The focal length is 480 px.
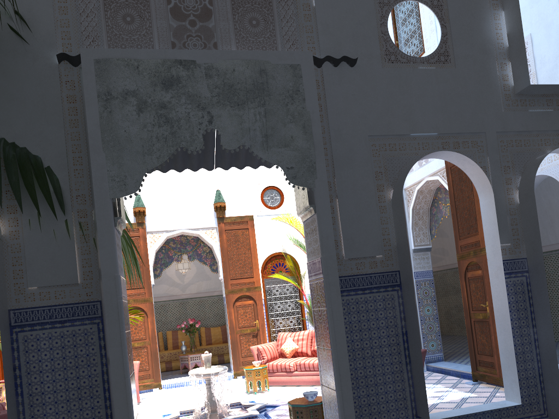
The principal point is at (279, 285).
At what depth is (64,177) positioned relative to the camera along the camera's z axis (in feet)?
8.72

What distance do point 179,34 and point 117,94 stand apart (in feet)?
2.28

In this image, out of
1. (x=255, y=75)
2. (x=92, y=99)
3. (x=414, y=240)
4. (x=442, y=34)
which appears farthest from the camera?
(x=414, y=240)

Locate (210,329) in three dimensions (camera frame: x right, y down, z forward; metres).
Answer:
(-1.36, 0.89, 9.45)

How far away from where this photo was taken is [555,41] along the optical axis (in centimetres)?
375

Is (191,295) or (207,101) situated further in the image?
(191,295)

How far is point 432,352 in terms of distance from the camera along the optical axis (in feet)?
20.4

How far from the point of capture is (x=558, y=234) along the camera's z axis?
22.2ft

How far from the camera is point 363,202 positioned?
3.04 meters

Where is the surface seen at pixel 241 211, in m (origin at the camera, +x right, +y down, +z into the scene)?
(-0.60, -1.16, 7.59)

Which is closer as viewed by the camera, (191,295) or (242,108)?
(242,108)

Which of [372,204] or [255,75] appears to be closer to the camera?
[255,75]

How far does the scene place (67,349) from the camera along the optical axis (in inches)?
103

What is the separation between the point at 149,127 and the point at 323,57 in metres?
1.27

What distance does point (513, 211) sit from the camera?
3.30 metres

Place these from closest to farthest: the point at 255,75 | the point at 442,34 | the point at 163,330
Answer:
the point at 255,75 → the point at 442,34 → the point at 163,330

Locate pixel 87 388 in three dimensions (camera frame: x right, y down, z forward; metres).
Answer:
(-1.05, 0.57, 2.61)

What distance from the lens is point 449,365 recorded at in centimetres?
589

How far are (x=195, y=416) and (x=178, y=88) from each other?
3342 millimetres

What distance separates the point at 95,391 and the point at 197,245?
17.0 feet

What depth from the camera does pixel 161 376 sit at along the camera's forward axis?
8.16 meters

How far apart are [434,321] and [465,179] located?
6.86 ft

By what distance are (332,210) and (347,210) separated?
0.10m
